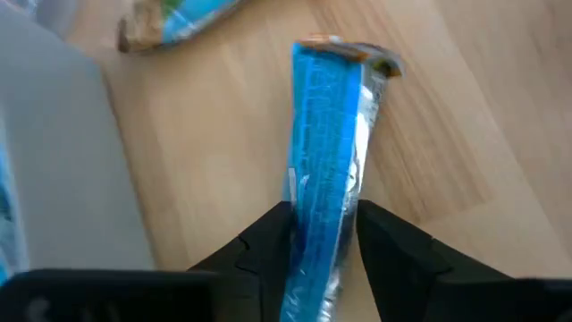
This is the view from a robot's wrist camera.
Pixel (478, 291) is at a depth of 4.3 centimeters.
The depth of pixel (451, 58) is 11.5 centimeters.
The estimated depth of pixel (500, 207) from the camera is 10.5 centimeters.
In the real scene, pixel (500, 207) and pixel (347, 244) are separated by 6.0 centimeters, point to point.
Seen from the camera, pixel (18, 88) lies at a depth of 10.1 centimeters.
The z-distance from the camera to pixel (114, 144) is 14.0 centimeters.
